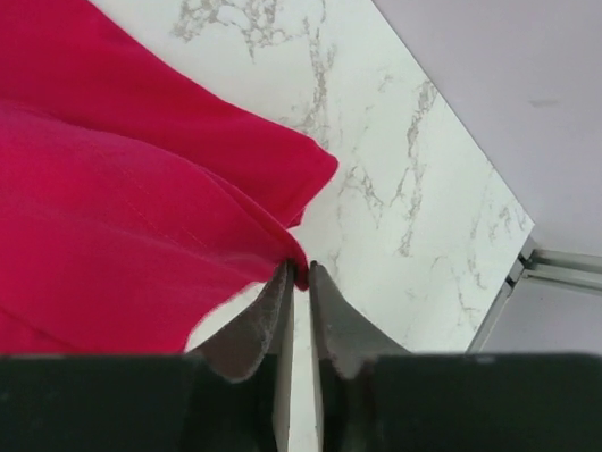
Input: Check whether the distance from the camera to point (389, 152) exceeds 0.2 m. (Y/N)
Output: Y
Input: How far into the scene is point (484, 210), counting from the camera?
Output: 0.421 m
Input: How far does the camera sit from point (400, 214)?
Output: 0.370 m
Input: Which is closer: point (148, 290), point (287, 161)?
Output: point (148, 290)
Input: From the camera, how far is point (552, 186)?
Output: 0.396 m
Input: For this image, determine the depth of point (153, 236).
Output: 0.235 m
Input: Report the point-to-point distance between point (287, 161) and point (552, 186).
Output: 0.260 m
